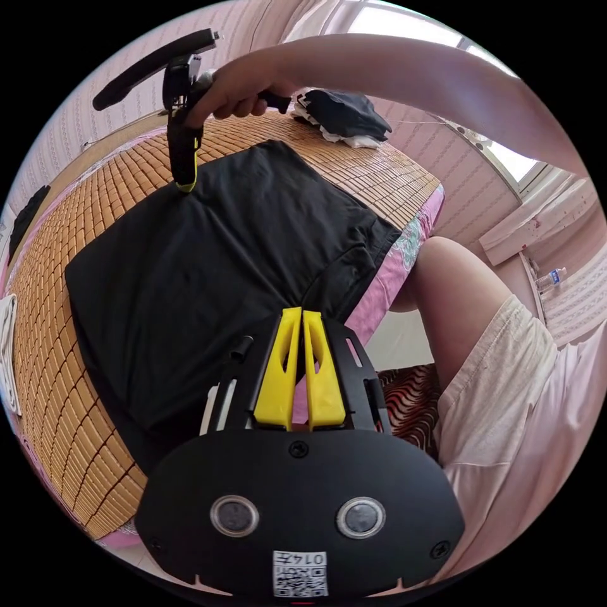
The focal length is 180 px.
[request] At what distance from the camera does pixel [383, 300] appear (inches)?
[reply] 10.4
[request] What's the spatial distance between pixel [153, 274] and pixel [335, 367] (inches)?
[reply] 8.8
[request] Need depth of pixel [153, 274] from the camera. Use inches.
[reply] 6.4
